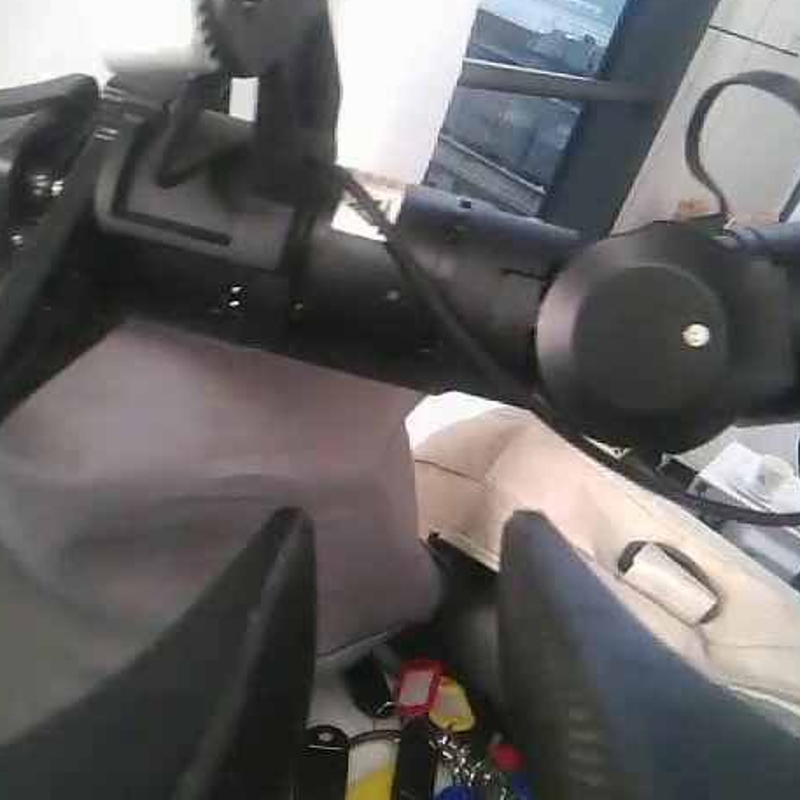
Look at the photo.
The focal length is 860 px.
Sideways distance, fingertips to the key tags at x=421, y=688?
About 9 millimeters to the right.
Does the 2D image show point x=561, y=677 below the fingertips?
Yes.
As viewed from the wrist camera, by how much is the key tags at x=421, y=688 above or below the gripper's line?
That's 228 millimeters down, gripper frame.
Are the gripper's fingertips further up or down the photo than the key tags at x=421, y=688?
The gripper's fingertips are further up in the photo.
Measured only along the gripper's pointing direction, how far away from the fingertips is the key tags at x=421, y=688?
227 millimeters along the approach axis.
